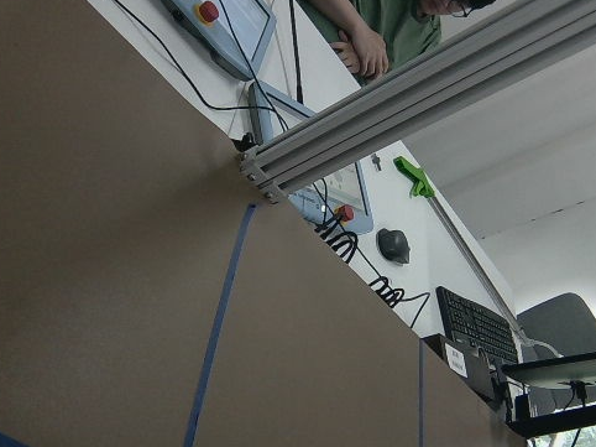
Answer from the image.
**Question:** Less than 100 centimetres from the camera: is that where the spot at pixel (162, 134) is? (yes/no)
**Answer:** Yes

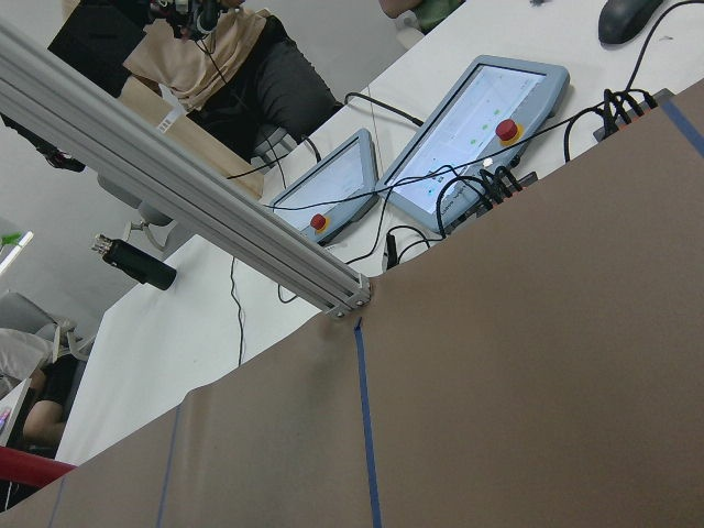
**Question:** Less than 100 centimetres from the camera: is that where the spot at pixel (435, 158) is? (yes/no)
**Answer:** Yes

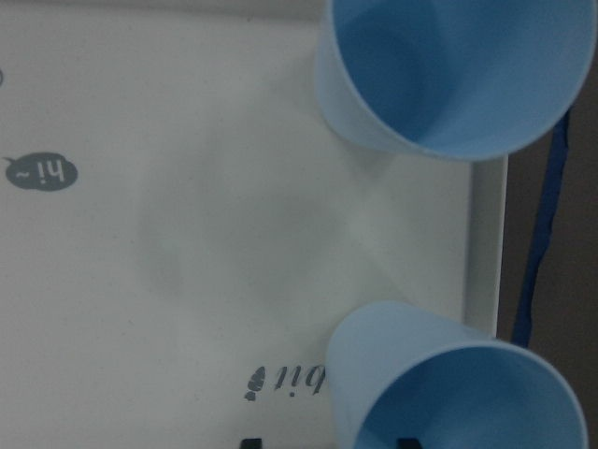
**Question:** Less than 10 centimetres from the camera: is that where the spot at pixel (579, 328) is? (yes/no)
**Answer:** No

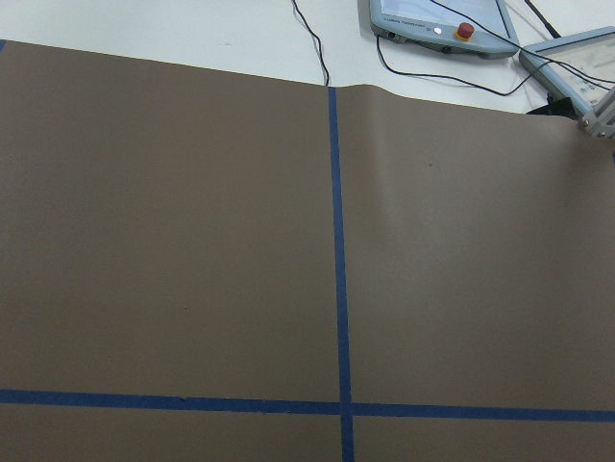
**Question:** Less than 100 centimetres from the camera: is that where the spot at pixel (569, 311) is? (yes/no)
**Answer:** Yes

